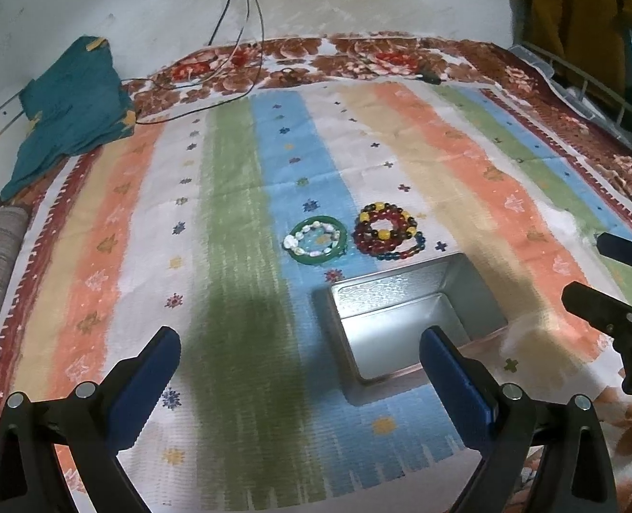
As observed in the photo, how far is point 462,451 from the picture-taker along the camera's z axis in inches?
6.86

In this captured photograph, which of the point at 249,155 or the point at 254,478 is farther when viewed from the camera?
the point at 249,155

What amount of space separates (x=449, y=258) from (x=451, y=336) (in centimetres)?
8.1

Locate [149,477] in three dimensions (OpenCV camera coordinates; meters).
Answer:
(-0.145, 0.202, 0.176)

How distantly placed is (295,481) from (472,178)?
0.484 meters

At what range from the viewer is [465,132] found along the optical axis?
0.543 metres

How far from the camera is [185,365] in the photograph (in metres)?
0.255

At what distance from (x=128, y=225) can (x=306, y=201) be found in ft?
0.906

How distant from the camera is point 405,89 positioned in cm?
68.0

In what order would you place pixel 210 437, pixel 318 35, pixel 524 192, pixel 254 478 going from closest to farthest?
1. pixel 254 478
2. pixel 210 437
3. pixel 524 192
4. pixel 318 35

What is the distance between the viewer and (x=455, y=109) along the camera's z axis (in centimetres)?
61.7

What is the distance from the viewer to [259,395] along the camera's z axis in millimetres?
240

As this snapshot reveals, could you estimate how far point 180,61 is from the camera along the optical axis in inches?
30.43

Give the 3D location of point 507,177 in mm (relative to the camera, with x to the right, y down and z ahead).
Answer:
(353, -140, 440)

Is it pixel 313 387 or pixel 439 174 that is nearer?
pixel 313 387

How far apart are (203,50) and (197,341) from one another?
3.233ft

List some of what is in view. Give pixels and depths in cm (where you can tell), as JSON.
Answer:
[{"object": "white bead bracelet", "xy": [317, 242]}, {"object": "floral blanket", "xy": [391, 58], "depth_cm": 78.9}, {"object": "striped cloth", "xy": [238, 239], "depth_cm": 36.5}, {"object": "teal cloth", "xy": [70, 110], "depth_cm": 53.4}]

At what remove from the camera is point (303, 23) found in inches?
31.18
